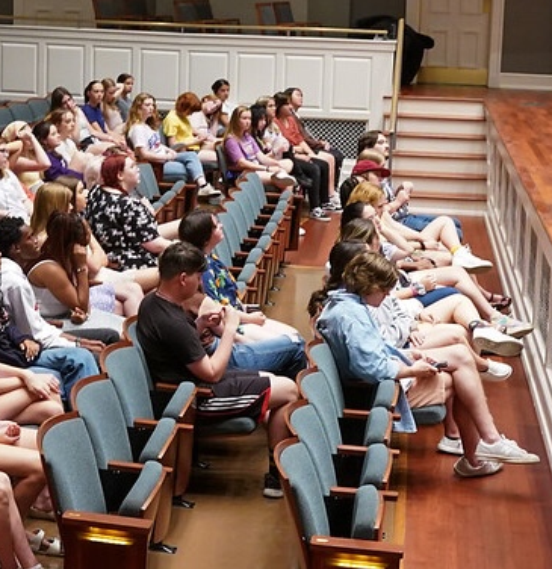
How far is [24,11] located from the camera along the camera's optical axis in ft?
60.0

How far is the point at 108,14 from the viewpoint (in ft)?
53.7

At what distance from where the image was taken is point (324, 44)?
1438 centimetres

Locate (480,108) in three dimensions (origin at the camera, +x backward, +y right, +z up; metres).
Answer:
(-14.85, 2.07, 1.79)

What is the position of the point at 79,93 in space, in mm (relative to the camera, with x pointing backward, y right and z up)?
(-14981, -2049, 1997)

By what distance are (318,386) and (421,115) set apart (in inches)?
393

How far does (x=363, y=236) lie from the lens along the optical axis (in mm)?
6415

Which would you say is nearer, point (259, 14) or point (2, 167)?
point (2, 167)

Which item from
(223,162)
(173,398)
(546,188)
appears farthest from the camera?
(223,162)

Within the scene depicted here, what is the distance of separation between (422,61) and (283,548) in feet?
42.1

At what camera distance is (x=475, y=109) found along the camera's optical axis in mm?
14835

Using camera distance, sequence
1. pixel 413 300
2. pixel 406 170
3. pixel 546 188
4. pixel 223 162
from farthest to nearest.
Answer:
pixel 406 170, pixel 223 162, pixel 546 188, pixel 413 300

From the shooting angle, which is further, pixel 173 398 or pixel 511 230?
pixel 511 230

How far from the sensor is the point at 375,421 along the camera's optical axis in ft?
16.9

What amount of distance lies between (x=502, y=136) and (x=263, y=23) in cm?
522

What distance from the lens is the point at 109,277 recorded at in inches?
282

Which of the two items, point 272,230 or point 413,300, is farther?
point 272,230

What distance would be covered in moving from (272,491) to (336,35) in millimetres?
10991

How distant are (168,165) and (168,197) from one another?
169cm

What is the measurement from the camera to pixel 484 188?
555 inches

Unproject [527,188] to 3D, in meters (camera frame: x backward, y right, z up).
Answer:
(-9.03, 1.54, 0.59)

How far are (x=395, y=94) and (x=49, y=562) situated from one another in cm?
1009

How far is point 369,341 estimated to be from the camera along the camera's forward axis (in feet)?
18.9
